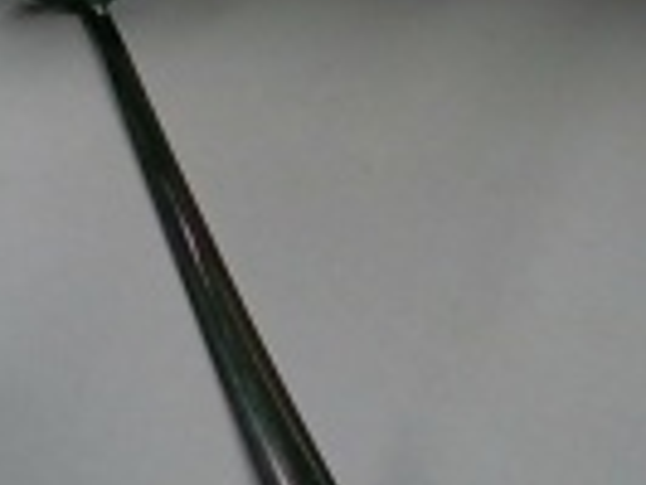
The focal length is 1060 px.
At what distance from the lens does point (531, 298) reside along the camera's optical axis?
19.4 cm

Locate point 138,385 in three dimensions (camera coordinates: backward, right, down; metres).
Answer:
(-0.156, -0.028, 0.021)

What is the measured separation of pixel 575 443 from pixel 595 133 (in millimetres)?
83

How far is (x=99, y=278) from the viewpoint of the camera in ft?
0.55

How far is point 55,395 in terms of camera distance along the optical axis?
15.0cm

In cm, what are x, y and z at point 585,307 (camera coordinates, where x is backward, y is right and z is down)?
(-19.7, 4.4, 1.2)

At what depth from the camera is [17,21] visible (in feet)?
0.69

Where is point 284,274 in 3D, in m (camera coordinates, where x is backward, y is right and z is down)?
(-0.182, -0.007, 0.005)

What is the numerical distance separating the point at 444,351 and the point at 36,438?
0.07m

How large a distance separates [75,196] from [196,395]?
0.149 ft

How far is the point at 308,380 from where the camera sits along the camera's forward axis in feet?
0.55

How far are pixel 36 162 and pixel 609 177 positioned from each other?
11.3 cm

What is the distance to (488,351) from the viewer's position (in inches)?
7.17

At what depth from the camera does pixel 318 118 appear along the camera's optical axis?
0.21 m

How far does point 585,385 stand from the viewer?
7.18 inches

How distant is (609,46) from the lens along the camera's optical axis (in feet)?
0.86

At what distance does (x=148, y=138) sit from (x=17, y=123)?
0.02 m
